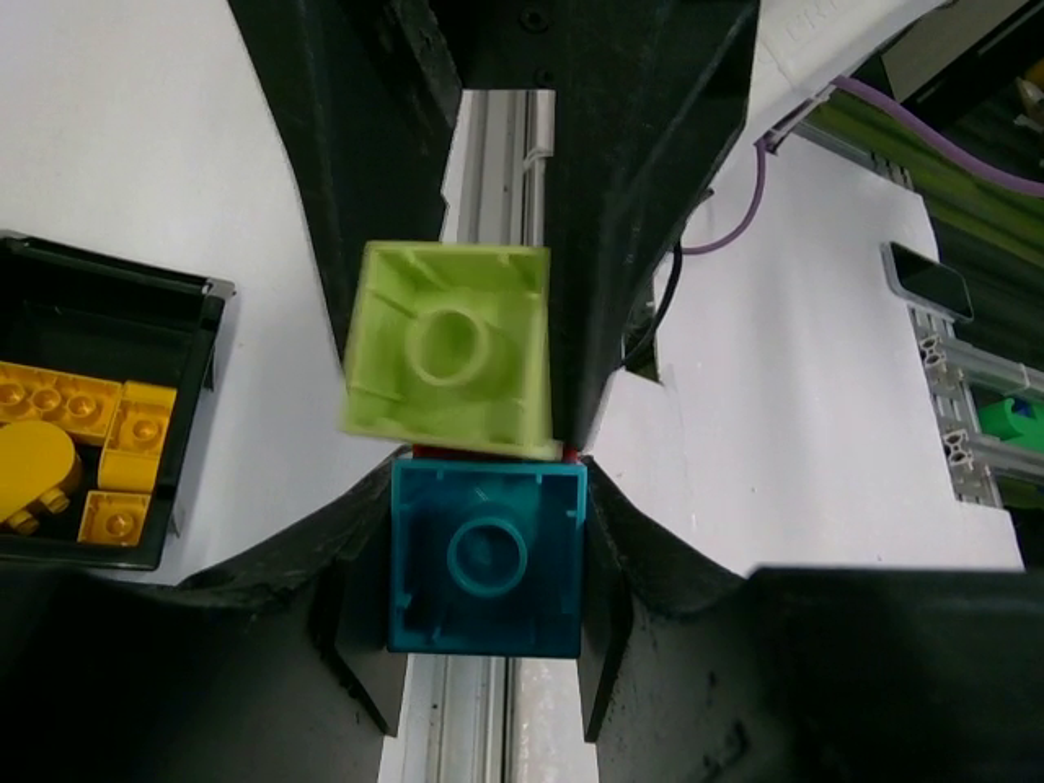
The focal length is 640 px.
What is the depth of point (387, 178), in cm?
11.8
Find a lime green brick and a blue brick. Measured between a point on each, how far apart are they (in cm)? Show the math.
Lime green brick: at (447, 338), depth ≈ 10.2 cm
Blue brick: at (495, 514), depth ≈ 10.2 cm
Offset across the image ≈ 2.9 cm
Depth offset = 10.2 - 10.2 = 0.0 cm
Straight-line distance = √(offset across the image² + depth offset²) = √(2.9² + 0.0²) = 2.9 cm
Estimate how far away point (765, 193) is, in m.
0.73
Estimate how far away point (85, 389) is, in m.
0.34
